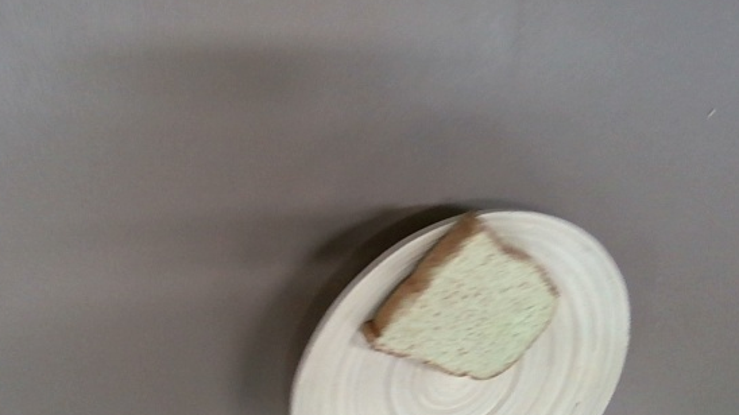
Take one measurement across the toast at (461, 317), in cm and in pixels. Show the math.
Real span ≈ 10.9 cm
Opposite edges: (422, 362), (520, 251)
Span in pixels = √((520 − 422)² + (362 − 251)²) = 148 px
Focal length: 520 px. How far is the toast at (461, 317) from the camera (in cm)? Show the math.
Distance from the camera = focal length × real span / span in pixels = 520 × 10.9 / 148 = 38.3 cm
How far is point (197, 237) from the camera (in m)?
0.35
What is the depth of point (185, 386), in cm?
38.8
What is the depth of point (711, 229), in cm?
50.7
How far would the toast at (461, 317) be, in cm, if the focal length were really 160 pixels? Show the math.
Distance from the camera = focal length × real span / span in pixels = 160 × 10.9 / 148 = 11.8 cm
